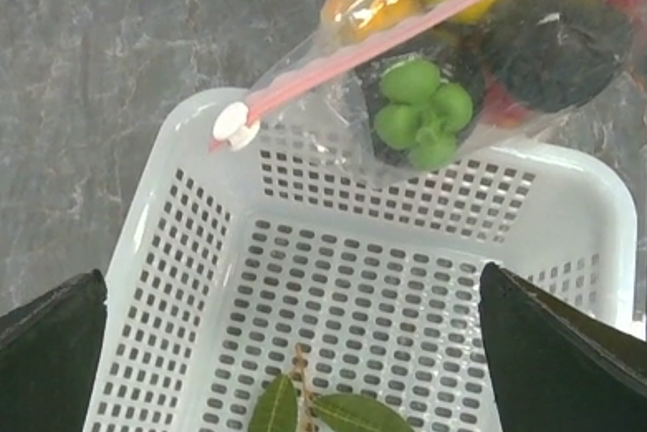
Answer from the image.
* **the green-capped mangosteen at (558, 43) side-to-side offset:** right by 4.5 in
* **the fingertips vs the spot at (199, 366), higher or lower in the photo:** higher
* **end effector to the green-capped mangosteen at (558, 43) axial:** 5.9 in
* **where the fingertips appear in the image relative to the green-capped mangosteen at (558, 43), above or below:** below
